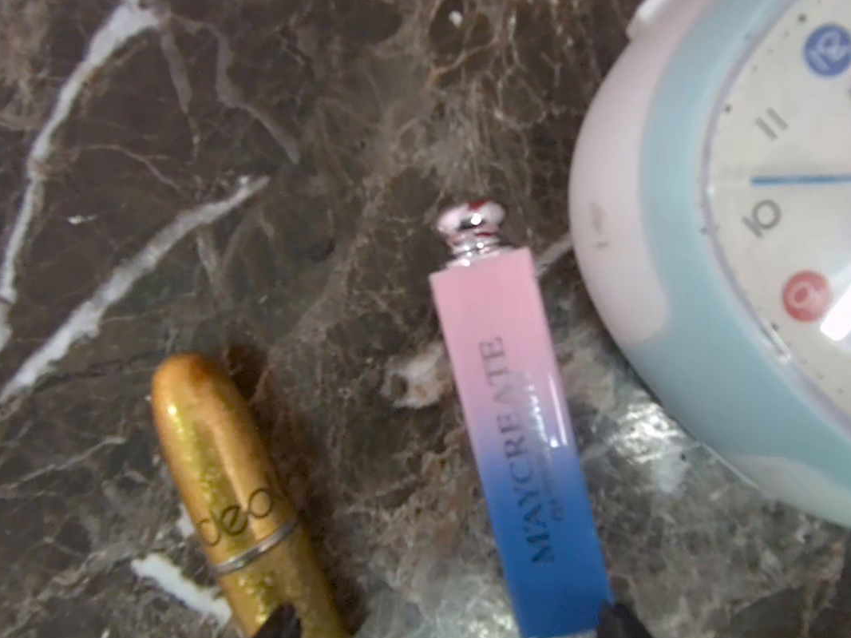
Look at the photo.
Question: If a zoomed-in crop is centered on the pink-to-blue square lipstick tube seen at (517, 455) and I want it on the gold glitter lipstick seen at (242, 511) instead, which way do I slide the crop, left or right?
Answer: left

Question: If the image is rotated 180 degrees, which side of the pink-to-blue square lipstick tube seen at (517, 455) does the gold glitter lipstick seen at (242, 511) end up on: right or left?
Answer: right

